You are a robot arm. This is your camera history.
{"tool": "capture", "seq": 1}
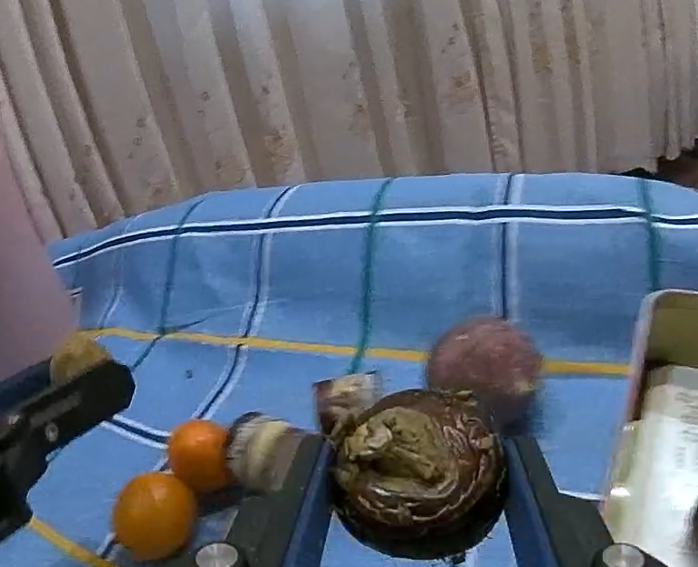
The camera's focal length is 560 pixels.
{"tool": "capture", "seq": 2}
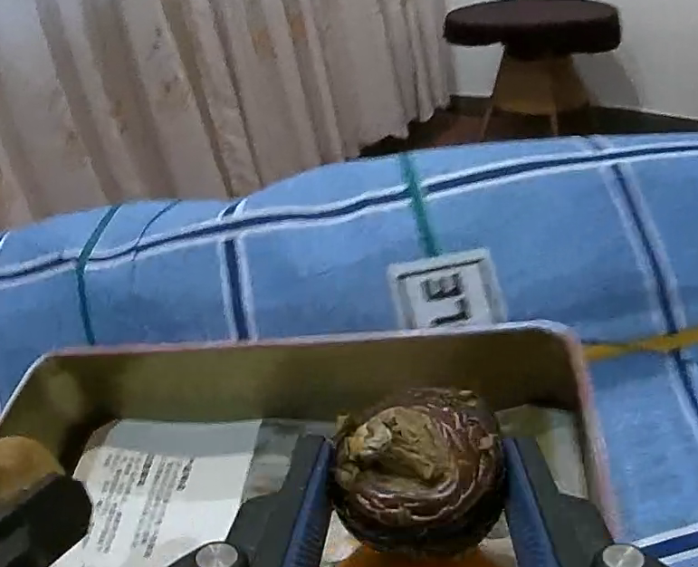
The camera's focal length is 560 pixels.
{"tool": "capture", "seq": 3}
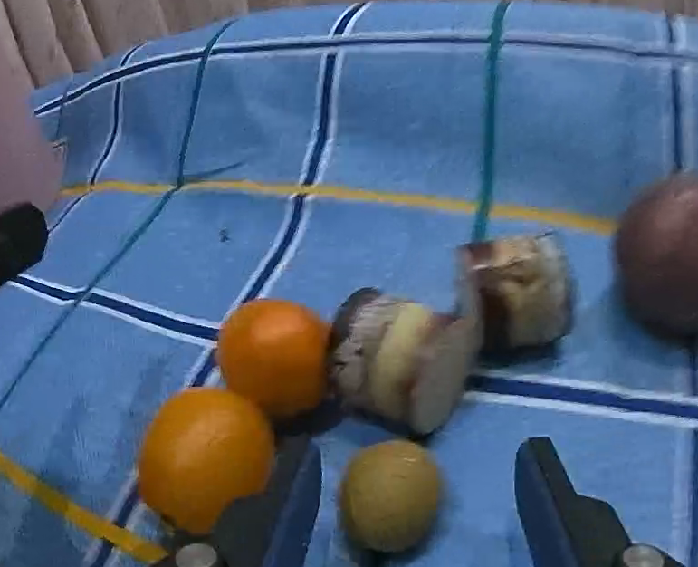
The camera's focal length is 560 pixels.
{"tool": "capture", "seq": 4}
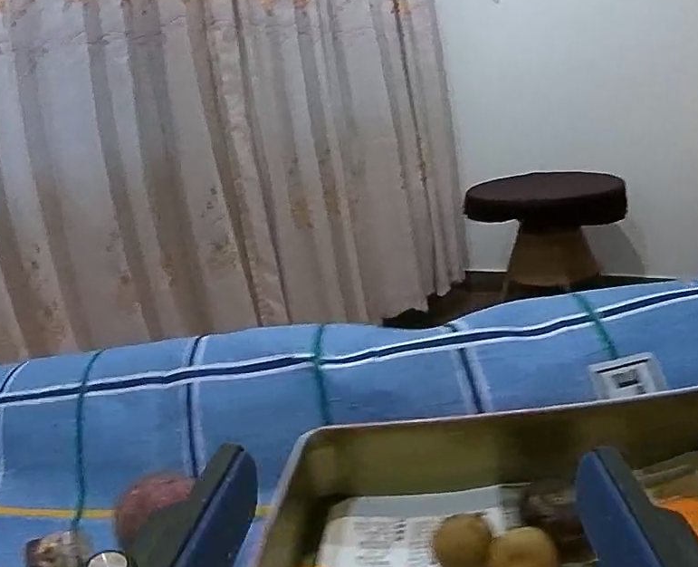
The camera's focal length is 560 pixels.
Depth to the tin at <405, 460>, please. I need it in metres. 0.248 m
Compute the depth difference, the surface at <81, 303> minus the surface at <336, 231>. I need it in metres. -0.679 m
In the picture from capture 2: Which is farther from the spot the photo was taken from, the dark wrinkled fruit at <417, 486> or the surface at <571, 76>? The surface at <571, 76>
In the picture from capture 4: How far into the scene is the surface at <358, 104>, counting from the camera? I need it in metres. 1.950 m
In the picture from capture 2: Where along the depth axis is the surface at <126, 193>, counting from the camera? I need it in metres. 1.265 m
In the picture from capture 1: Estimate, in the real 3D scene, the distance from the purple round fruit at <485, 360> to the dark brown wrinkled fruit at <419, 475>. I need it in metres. 0.120 m
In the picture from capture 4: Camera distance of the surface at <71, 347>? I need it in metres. 1.125 m
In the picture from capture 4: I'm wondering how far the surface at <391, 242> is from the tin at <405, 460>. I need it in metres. 1.885 m
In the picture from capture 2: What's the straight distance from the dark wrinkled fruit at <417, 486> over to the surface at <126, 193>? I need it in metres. 1.315 m
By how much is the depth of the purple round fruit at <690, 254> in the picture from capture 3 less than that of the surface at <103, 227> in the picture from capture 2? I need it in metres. 0.122 m
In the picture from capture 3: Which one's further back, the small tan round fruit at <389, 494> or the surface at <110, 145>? The surface at <110, 145>
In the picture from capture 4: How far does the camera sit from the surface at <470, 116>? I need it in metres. 2.400 m
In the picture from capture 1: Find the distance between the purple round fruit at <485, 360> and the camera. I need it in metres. 0.215 m
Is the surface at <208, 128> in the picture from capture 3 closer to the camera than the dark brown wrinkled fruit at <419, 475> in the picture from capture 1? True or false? False
